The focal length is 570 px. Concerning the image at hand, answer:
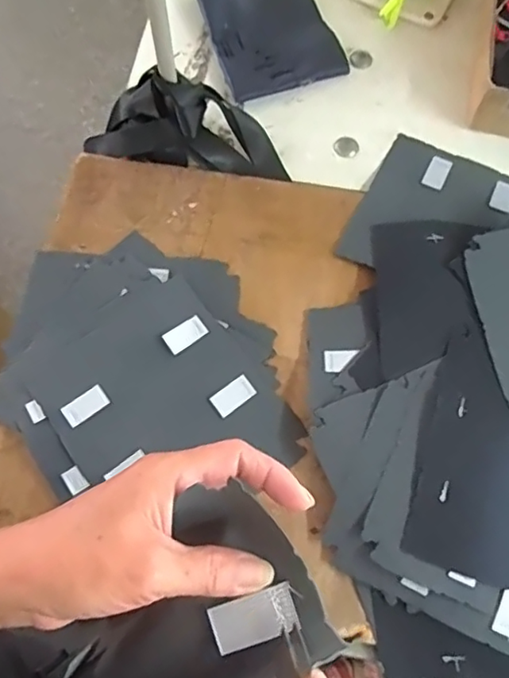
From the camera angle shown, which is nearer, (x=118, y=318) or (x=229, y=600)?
(x=229, y=600)

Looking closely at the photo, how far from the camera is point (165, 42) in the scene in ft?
1.629

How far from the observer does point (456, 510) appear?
434 mm

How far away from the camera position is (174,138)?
0.562 metres

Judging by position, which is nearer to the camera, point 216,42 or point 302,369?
point 302,369

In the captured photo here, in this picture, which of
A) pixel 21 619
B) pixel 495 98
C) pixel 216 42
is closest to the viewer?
pixel 21 619

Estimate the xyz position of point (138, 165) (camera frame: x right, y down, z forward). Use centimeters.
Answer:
(-11.8, -17.7, 58.8)

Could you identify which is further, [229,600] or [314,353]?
[314,353]

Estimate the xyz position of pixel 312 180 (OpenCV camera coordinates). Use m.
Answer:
(0.059, -0.162, 0.588)

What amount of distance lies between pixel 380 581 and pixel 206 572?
25.1 centimetres

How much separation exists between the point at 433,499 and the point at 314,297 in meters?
0.202

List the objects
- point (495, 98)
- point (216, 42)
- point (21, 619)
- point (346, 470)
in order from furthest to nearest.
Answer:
point (216, 42) → point (495, 98) → point (346, 470) → point (21, 619)

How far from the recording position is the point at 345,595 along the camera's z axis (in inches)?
17.72

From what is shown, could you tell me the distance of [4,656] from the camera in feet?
1.037

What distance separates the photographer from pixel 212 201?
1.849 ft

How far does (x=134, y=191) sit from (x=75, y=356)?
186 millimetres

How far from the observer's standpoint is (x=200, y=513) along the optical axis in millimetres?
257

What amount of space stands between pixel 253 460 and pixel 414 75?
52.9 cm

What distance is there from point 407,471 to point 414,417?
44mm

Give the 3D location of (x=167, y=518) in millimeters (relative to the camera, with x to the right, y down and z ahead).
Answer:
(-36, 75, 239)

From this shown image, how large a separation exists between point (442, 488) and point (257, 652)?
24.1 centimetres

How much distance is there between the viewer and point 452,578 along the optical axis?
42.2cm

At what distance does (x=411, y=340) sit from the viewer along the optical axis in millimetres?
492
